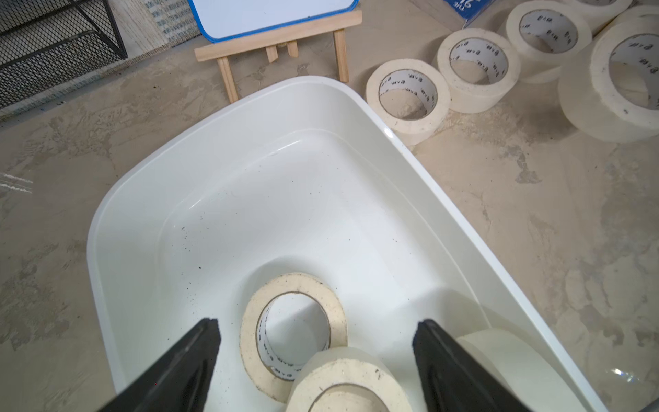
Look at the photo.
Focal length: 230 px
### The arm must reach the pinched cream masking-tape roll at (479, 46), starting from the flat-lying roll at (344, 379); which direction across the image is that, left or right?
right

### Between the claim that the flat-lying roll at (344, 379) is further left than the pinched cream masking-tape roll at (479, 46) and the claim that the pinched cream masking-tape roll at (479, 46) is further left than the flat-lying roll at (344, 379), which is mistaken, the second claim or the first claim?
the second claim

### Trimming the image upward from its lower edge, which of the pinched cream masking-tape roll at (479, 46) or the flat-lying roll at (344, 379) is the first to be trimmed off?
the flat-lying roll

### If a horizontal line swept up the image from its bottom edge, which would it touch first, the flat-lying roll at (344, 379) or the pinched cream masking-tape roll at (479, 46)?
the flat-lying roll

